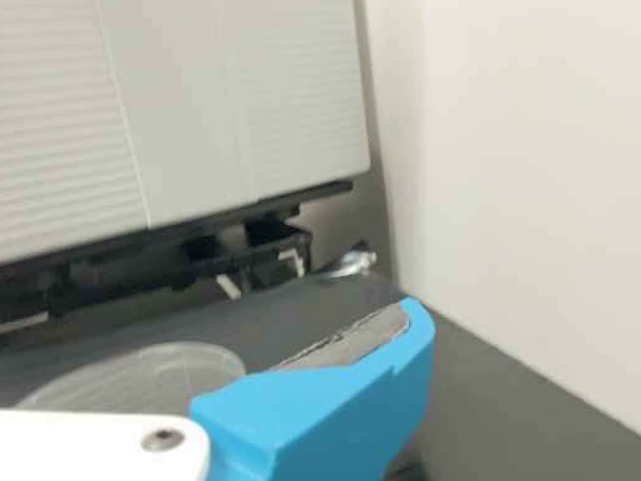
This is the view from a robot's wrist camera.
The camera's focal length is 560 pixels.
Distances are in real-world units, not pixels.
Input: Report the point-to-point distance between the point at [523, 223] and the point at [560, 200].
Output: ~1.3 inches
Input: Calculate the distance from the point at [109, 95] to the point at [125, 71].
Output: ~0.7 inches
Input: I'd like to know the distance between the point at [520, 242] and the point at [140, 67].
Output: ~9.7 inches
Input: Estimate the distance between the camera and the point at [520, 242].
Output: ~12.9 inches
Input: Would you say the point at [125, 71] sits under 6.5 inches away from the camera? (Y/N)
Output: N
